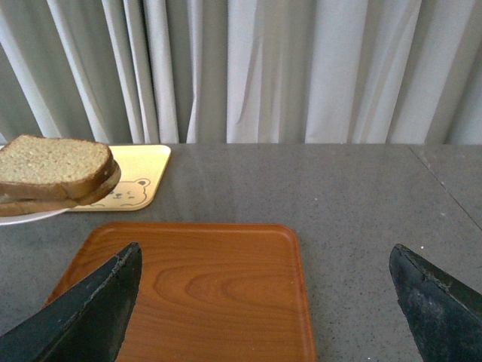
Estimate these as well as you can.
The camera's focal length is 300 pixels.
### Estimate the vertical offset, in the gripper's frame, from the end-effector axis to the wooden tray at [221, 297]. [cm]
down 23.0

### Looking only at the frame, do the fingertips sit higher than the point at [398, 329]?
yes

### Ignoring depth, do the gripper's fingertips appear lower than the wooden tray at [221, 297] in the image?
no

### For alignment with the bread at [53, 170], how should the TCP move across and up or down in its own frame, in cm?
left 22.3, down 8.6

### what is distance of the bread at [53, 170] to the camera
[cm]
33.9

